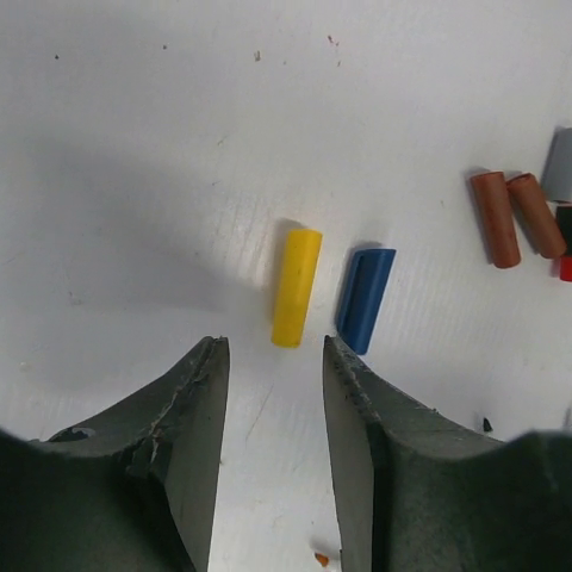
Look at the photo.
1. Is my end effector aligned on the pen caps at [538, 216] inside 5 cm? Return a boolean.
False
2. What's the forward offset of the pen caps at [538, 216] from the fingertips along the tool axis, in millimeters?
Close to 66 mm.
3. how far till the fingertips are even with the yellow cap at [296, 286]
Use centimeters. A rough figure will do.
Roughly 2 cm ahead of the tips.
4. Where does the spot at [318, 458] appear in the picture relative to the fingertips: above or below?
The spot at [318, 458] appears below the fingertips in the picture.
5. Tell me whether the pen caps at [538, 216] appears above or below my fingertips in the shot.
In the shot, the pen caps at [538, 216] is above the fingertips.
